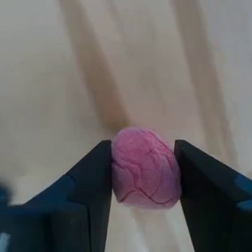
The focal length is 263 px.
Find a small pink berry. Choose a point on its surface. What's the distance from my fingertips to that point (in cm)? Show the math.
Where the fingertips would meet: at (148, 152), depth ≈ 10.9 cm
Small pink berry: at (146, 168), depth ≈ 9.0 cm
Ahead = object depth − fingertip depth = 9.0 − 10.9 = -1.9 cm
Right of the fingertips ≈ -0.2 cm
Down from the fingertips ≈ 0.2 cm
Straight-line distance = √(ahead² + right² + down²) = √((-1.9)² + (-0.2)² + 0.2²) = 1.9 cm
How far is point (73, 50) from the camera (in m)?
0.11
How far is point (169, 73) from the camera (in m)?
0.11
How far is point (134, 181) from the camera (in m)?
0.09
